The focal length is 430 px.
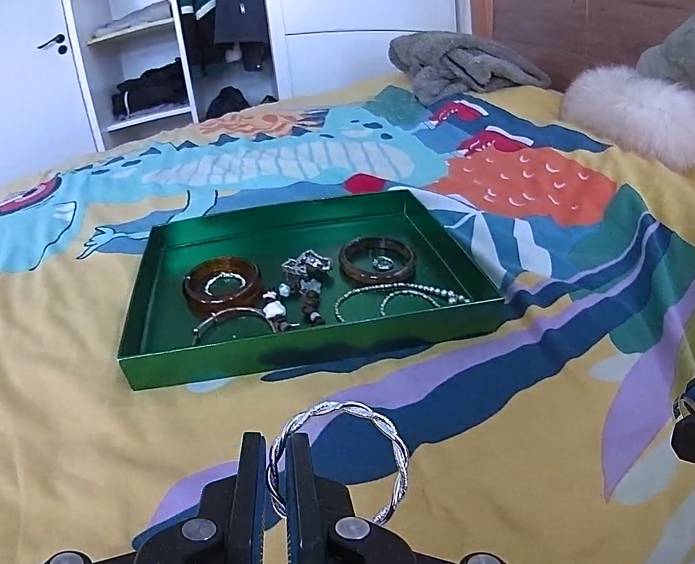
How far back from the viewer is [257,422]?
0.875 ft

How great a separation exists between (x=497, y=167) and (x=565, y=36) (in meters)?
0.70

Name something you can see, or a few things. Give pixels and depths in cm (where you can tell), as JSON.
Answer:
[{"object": "green tray", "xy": [196, 363], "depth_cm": 28.7}, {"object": "twisted bangle", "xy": [345, 457]}]

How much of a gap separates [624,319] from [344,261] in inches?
10.84

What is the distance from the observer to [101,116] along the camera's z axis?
4.472 feet

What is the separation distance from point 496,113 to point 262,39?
3.430 feet

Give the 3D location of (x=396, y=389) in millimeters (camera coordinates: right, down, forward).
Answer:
(35, 74, 290)

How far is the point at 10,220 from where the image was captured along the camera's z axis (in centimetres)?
62.0

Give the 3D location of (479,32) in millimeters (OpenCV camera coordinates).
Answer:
(492, -875, 1268)

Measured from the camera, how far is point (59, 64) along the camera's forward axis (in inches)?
61.84

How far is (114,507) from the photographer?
0.21m

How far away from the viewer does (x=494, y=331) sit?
34.0cm

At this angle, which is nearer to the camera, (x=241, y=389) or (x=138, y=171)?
(x=241, y=389)

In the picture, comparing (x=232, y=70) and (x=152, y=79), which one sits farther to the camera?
(x=232, y=70)

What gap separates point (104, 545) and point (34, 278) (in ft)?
1.23

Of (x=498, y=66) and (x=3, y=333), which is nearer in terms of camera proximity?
(x=3, y=333)

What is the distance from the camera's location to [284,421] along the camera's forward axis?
26.6 cm

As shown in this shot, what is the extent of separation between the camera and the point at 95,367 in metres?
0.30
